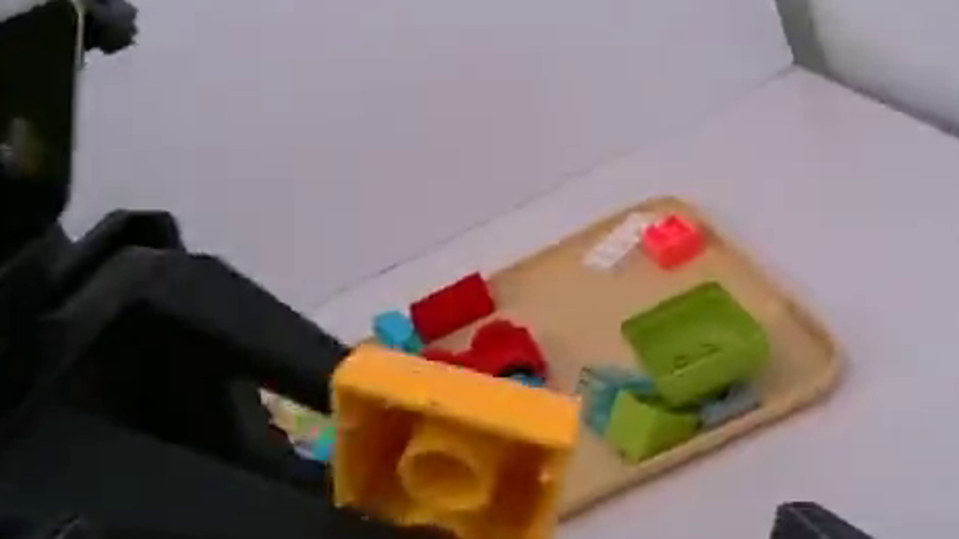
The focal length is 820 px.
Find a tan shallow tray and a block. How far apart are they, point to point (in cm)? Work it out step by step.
Tan shallow tray: pixel (572, 305), depth ≈ 59.8 cm
Block: pixel (645, 430), depth ≈ 42.8 cm
Gap across the image ≈ 5.6 cm
Depth gap = 59.8 - 42.8 = 17.0 cm
Distance = sqrt(gap across the image^2 + depth gap^2) = sqrt(5.6^2 + 17.0^2) = 17.9 cm
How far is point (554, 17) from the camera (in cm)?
72.1
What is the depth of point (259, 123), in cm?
73.6
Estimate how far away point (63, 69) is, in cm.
12.0
